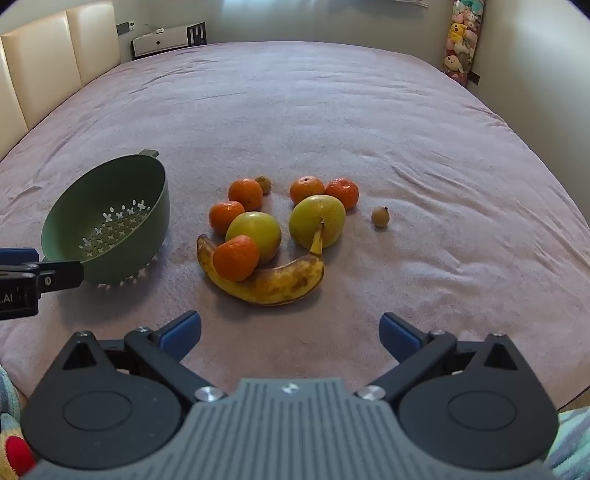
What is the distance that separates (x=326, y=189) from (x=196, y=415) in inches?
13.84

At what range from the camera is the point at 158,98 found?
0.713 m

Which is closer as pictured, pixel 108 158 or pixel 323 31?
pixel 108 158

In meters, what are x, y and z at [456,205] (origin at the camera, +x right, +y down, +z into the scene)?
(0.275, -0.071, 0.396)

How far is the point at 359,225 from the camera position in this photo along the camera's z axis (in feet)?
1.196

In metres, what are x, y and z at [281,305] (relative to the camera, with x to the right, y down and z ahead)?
(-0.010, 0.061, 0.293)

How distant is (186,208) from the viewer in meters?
0.390

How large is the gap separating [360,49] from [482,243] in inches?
53.09

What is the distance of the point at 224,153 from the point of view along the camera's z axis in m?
0.477

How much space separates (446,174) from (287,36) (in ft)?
6.876

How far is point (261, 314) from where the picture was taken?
28.7 centimetres

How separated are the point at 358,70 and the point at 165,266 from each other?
0.975m

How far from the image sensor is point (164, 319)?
0.911 ft

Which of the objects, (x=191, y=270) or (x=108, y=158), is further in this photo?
(x=108, y=158)

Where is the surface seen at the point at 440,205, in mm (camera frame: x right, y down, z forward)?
(239, -68, 392)

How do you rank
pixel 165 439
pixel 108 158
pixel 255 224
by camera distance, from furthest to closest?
pixel 108 158 > pixel 255 224 > pixel 165 439

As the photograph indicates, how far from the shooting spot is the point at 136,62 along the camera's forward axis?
120.9 cm

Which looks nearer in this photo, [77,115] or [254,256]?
[254,256]

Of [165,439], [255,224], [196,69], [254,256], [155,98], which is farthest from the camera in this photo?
[196,69]

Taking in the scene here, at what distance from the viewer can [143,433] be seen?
4.1 centimetres

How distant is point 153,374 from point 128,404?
0.064 ft

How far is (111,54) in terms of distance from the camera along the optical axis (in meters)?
1.144

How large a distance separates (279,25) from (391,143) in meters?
2.012
